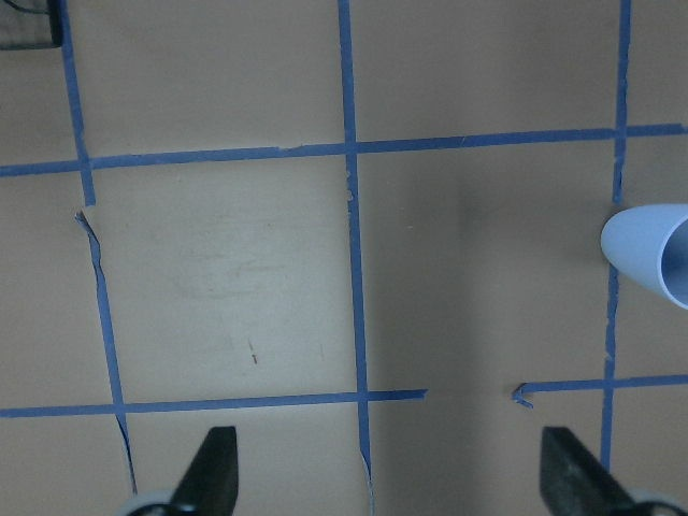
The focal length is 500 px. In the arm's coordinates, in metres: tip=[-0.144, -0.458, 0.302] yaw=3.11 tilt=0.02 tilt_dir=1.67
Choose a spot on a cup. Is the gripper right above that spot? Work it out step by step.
Cup: pixel (651, 253)
Going straight down, the gripper lands at: (361, 276)
Error right in the image ≈ 0.209 m
Error up in the image ≈ 0.031 m
Image right, in the arm's axes = (cos(yaw), sin(yaw)) = (cos(3.11), sin(3.11)) = (-1.000, 0.032)
Image up, in the arm's axes = (-sin(yaw), cos(yaw)) = (-0.032, -1.000)
Move = error right × image right + error up × image up = 0.209 × (-1.000, 0.032) + 0.031 × (-0.032, -1.000) = (-0.210, -0.024) m
Goal = tip + move = (-0.144, -0.458) + (-0.210, -0.024) = (-0.354, -0.482) m
Distance to move = √((-0.210)² + (-0.024)²) = 0.211 m
Lined up (within 0.02 m)? 0.211 ≥ 0.02, so no
